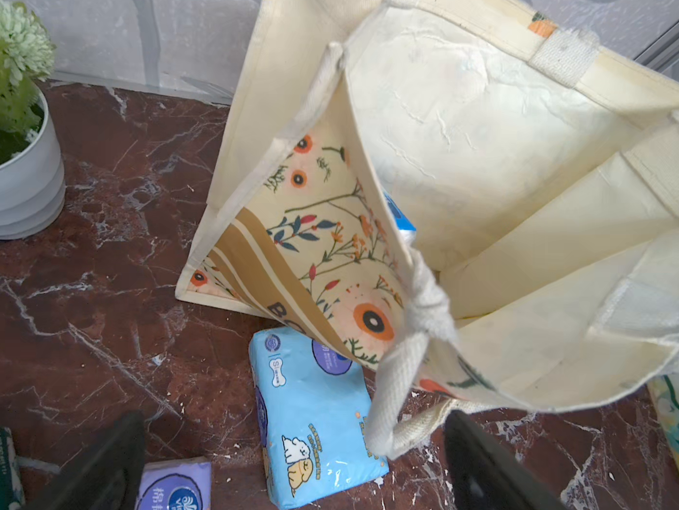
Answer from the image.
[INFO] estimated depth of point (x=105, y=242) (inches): 13.1
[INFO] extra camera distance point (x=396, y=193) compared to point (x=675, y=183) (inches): 6.1
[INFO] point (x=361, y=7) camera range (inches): 6.5
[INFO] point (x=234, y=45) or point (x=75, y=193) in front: point (x=75, y=193)
